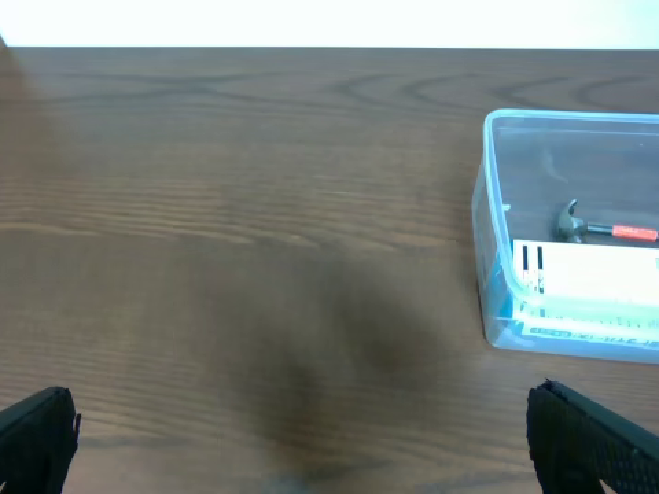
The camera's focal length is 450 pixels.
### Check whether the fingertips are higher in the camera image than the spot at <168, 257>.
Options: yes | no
no

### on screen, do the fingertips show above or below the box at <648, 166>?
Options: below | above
below

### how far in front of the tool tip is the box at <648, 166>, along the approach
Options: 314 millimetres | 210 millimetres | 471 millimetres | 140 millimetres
314 millimetres

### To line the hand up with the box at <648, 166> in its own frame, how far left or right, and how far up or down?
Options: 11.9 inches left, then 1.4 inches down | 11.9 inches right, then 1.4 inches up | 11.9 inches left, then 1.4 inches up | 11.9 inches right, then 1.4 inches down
11.9 inches right, then 1.4 inches down

